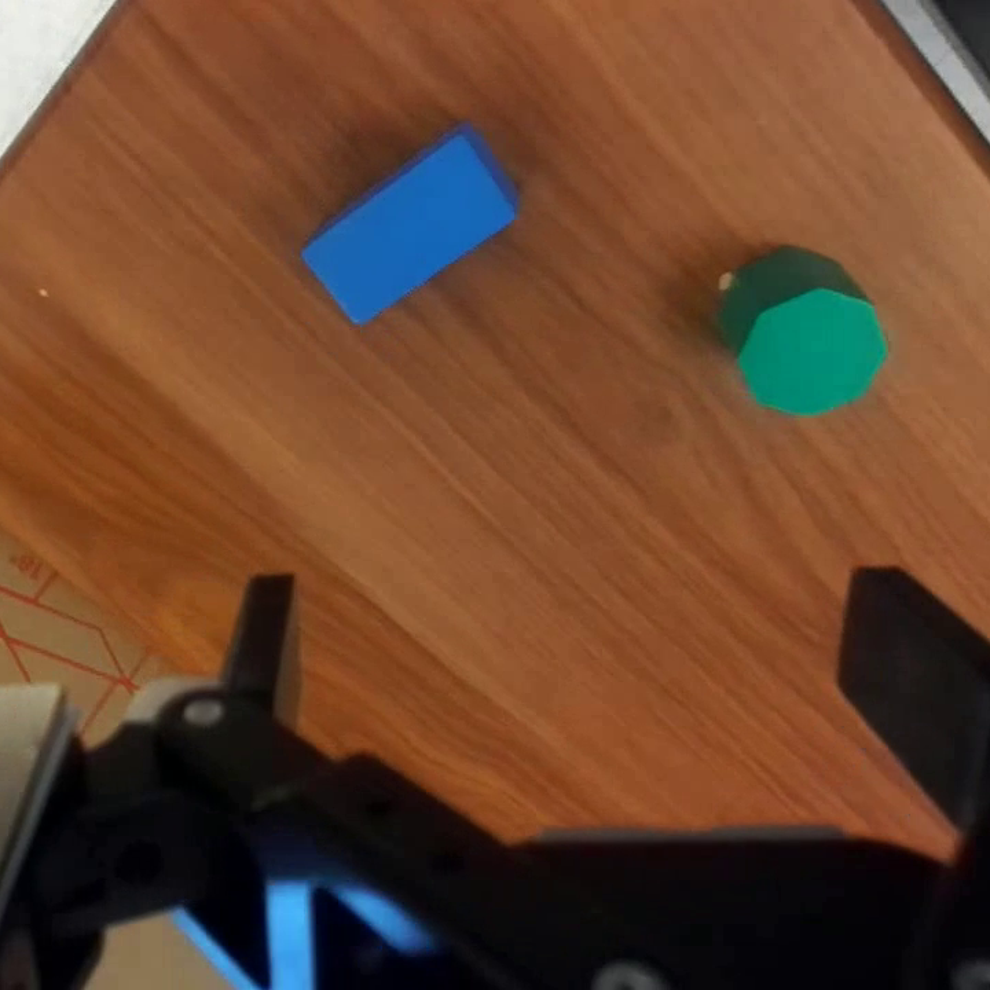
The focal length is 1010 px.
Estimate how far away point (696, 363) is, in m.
0.34
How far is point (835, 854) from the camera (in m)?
0.09
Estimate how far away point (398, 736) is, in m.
0.43
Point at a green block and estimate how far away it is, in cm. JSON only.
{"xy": [798, 318], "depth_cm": 28.4}
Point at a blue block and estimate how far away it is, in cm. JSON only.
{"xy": [437, 208], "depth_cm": 28.8}
